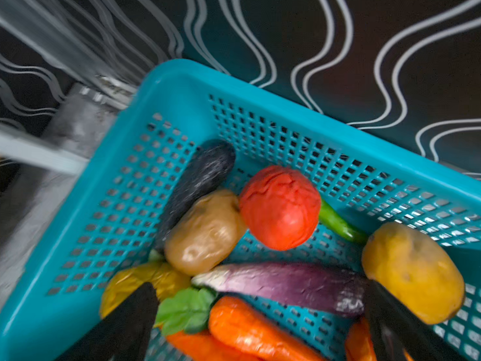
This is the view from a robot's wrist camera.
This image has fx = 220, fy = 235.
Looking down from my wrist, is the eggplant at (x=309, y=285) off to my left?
Nope.
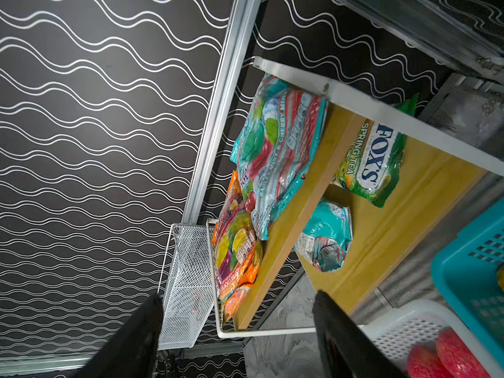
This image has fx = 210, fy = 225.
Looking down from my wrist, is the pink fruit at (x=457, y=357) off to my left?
Nope.
